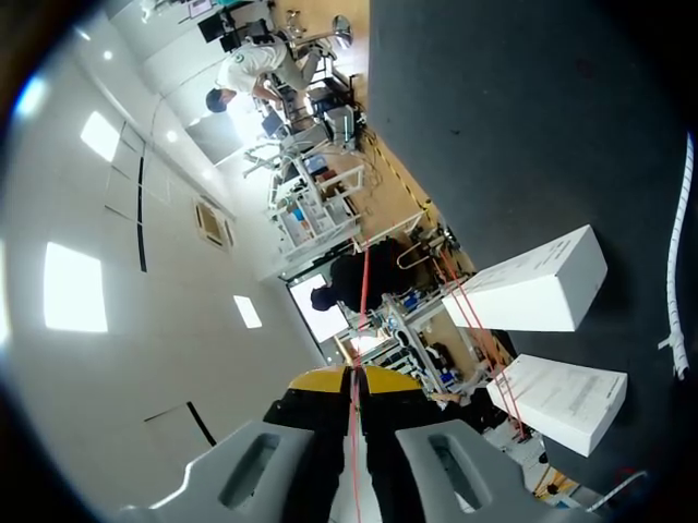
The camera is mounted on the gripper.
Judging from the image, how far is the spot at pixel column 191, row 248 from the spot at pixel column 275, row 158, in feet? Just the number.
5.5
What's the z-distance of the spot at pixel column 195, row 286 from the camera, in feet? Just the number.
7.8
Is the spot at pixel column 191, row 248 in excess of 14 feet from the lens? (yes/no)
no
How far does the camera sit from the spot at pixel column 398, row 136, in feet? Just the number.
1.4
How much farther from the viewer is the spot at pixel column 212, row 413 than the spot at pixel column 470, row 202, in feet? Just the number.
3.7
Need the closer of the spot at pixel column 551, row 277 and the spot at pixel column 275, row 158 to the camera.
spot at pixel column 551, row 277
